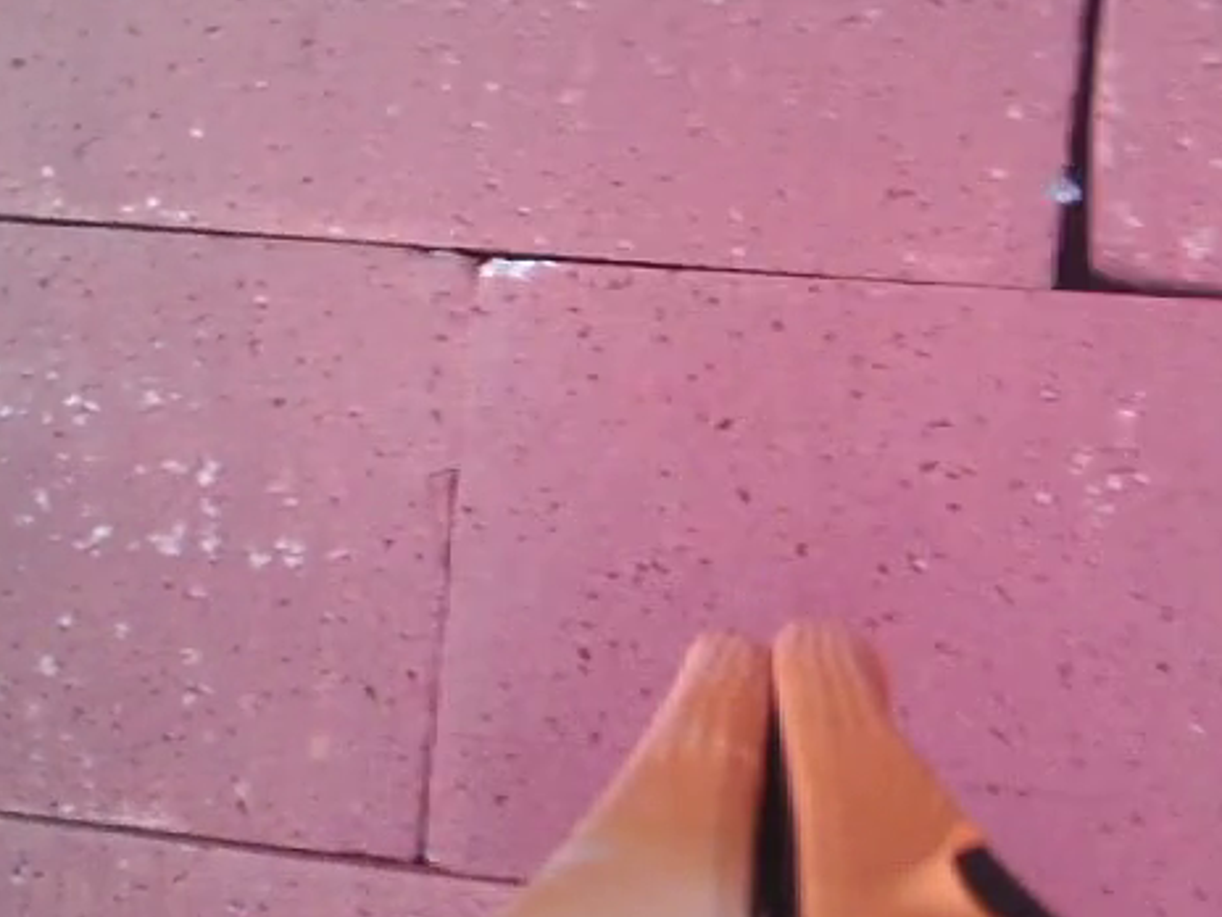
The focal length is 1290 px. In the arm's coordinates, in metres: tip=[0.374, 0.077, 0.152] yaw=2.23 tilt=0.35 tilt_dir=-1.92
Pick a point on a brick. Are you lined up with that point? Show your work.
Brick: pixel (198, 430)
Spot straight below the gripper: (891, 516)
Error right in the picture ≈ -0.137 m
Error up in the picture ≈ 0.010 m
Picture right, in the arm's axes = (cos(yaw), sin(yaw)) = (cos(2.23), sin(2.23)) = (-0.612, 0.790)
Picture up, in the arm's axes = (-sin(yaw), cos(yaw)) = (-0.790, -0.612)
Move = error right × picture right + error up × picture up = -0.137 × (-0.612, 0.790) + 0.010 × (-0.790, -0.612) = (0.076, -0.114) m
New position = tip + move = (0.374, 0.077) + (0.076, -0.114) = (0.450, -0.037) m
Distance to move = √(0.076² + (-0.114)²) = 0.137 m
Lined up (within 0.02 m)? 0.137 ≥ 0.02, so no
